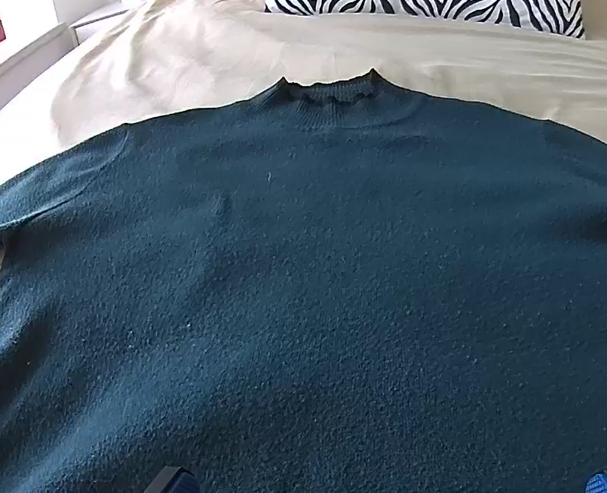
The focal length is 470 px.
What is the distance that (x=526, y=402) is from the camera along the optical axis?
0.18 metres

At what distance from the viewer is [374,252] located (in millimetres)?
258

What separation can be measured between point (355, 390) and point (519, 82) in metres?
0.41

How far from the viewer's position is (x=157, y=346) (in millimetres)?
228

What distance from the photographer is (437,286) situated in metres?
0.23

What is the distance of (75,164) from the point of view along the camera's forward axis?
37.7 cm

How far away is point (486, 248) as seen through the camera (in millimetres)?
252

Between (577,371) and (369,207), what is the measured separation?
157mm

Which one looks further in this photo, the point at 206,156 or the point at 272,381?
the point at 206,156

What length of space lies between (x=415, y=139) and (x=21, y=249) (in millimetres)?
305

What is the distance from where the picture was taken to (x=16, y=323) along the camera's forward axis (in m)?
0.25

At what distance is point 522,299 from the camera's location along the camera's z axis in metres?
0.22

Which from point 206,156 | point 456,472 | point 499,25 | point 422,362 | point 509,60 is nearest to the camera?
point 456,472

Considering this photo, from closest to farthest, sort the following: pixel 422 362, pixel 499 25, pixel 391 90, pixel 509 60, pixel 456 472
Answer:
1. pixel 456 472
2. pixel 422 362
3. pixel 391 90
4. pixel 509 60
5. pixel 499 25

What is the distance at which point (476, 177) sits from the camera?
302 millimetres

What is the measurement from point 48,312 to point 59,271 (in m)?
0.03

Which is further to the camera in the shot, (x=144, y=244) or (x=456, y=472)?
(x=144, y=244)

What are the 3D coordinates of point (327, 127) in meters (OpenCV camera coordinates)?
(0.017, -0.099, 0.377)

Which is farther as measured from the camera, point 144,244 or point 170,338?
point 144,244

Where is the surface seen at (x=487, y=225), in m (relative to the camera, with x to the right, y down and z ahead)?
(0.109, -0.015, 0.265)

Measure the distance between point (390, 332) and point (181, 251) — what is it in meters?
0.14

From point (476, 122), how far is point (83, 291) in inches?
12.55

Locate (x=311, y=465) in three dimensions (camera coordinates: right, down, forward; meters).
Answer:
(0.001, 0.085, 0.169)
